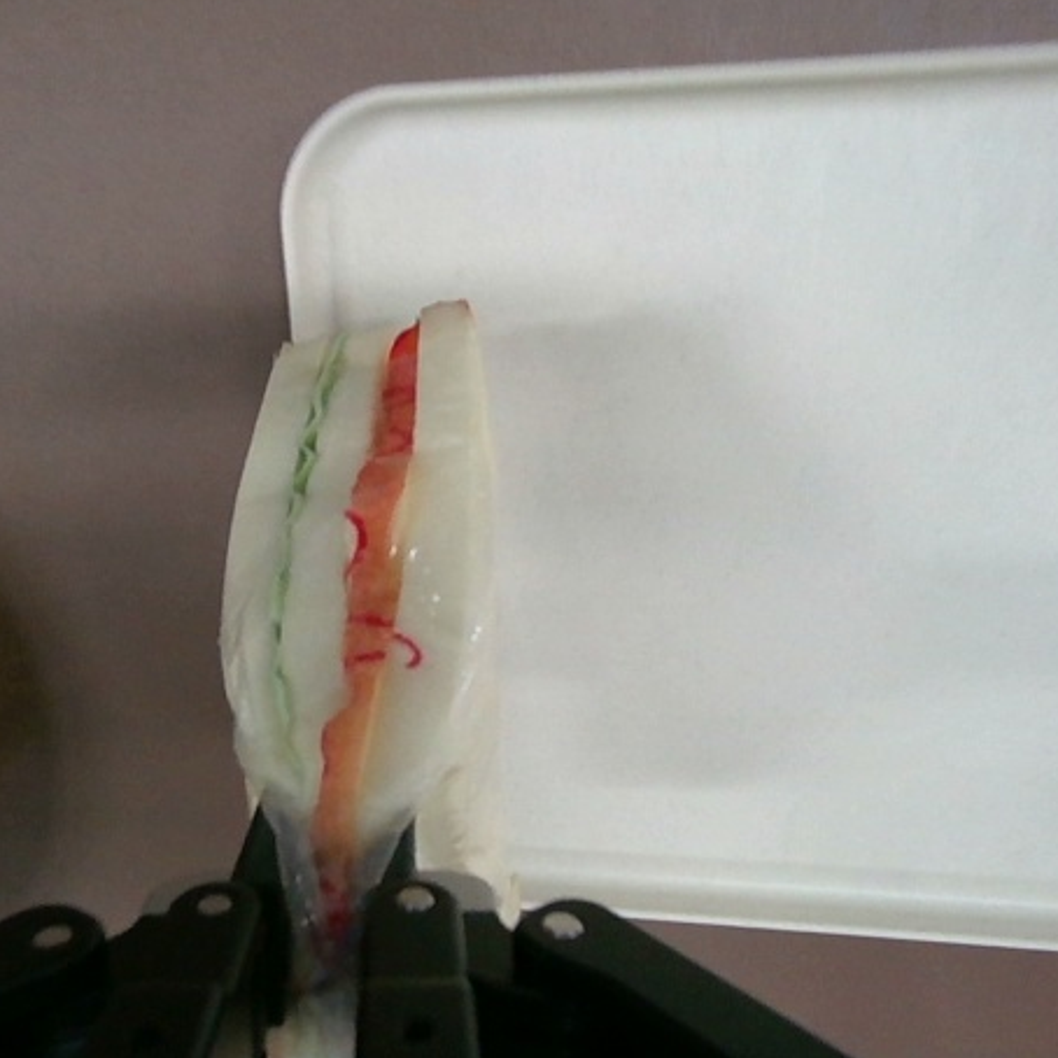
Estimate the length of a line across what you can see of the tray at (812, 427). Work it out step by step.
Actual size: about 27.6 cm
Opposite edges: (734, 66), (734, 924)
Size in pixels = 924 - 66 = 858 px
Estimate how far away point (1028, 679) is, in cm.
27.8
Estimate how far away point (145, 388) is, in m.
0.296
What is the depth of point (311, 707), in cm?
14.2
